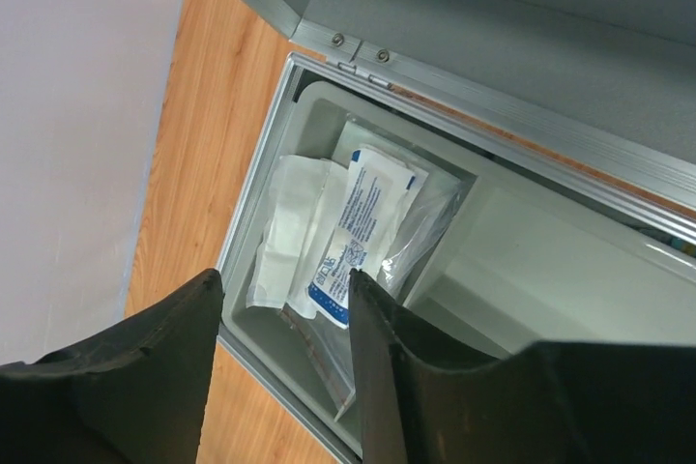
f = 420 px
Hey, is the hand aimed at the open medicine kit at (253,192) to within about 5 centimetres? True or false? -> true
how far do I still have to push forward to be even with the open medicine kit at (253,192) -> around 6.4 centimetres
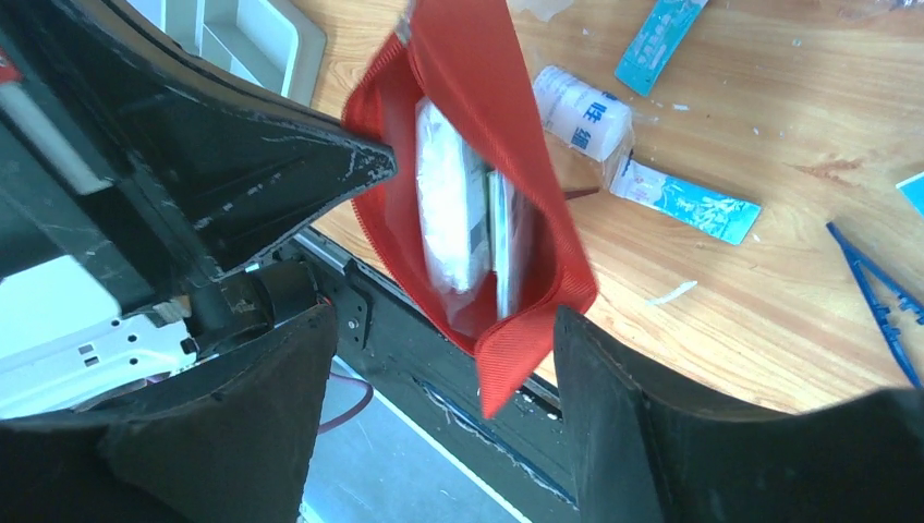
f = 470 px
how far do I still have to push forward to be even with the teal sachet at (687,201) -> around 10.5 centimetres
